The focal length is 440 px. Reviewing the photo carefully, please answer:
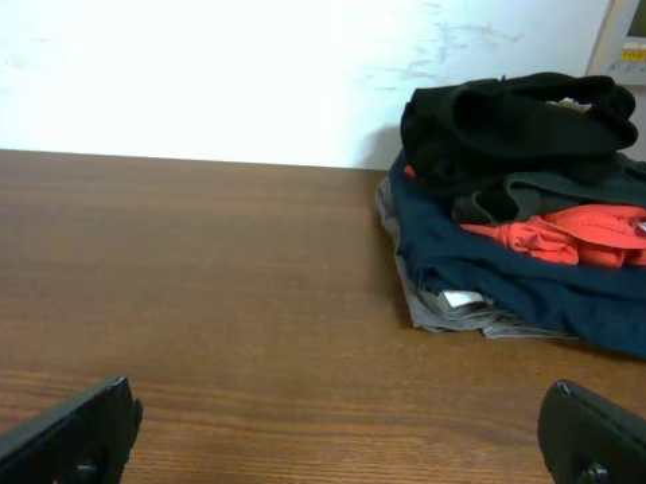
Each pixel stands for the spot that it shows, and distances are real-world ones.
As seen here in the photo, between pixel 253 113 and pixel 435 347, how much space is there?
398 mm

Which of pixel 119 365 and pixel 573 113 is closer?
pixel 119 365

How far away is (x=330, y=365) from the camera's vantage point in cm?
31.8

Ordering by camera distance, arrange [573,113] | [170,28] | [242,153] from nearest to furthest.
[573,113] < [170,28] < [242,153]

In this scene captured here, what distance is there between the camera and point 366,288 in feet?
1.291

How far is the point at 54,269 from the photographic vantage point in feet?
1.314

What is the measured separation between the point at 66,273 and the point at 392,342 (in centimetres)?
29.3

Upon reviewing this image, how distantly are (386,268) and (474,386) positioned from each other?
0.146 meters

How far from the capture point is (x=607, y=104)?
0.343 meters

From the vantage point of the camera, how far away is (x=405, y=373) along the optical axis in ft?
1.029

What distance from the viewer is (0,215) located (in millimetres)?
475

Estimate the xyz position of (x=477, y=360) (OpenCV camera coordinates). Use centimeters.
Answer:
(11.6, 9.0, 32.4)

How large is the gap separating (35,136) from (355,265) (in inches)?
19.69

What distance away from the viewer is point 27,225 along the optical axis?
0.462 m

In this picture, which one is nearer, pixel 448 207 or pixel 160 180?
pixel 448 207

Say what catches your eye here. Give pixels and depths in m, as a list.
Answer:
- red garment [598, 234]: 0.338 m

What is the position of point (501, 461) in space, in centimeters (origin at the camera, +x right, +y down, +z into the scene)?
(10.8, 13.3, 25.8)

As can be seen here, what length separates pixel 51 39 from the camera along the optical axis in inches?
21.43
